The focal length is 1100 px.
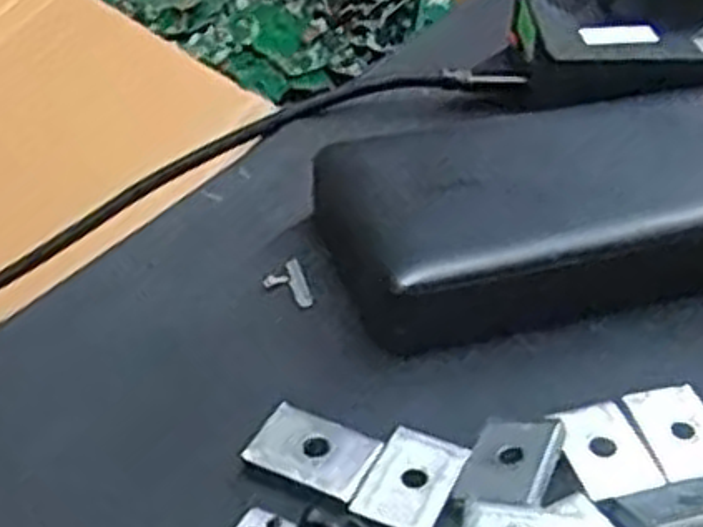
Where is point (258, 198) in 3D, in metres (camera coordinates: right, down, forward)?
(-0.029, -0.020, 0.341)

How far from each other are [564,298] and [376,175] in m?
0.065

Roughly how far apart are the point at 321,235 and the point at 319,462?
0.284 ft

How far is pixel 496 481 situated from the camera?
24.8 centimetres

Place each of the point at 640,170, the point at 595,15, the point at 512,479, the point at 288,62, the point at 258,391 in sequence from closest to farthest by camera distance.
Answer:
1. the point at 512,479
2. the point at 258,391
3. the point at 640,170
4. the point at 595,15
5. the point at 288,62

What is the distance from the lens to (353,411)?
0.269 meters

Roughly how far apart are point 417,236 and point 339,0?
2.264 feet

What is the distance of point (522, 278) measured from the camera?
28.7cm

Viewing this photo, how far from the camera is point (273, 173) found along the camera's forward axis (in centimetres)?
34.4

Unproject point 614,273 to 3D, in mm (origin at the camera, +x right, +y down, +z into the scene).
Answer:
(71, 3, 297)

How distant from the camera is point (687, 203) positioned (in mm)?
305

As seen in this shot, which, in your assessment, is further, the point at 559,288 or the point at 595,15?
the point at 595,15

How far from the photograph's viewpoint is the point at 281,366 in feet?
0.949

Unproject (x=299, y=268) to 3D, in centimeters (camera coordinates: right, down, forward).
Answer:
(-1.5, 0.1, 31.4)

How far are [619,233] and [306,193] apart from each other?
95 millimetres

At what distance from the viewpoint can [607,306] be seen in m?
0.301

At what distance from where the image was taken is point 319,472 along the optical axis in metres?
0.252

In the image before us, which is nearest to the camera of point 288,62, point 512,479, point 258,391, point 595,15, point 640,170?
point 512,479

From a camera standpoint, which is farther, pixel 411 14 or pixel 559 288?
pixel 411 14

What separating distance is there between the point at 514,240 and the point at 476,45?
0.512 feet

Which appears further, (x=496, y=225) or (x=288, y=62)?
(x=288, y=62)

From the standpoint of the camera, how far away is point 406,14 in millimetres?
952
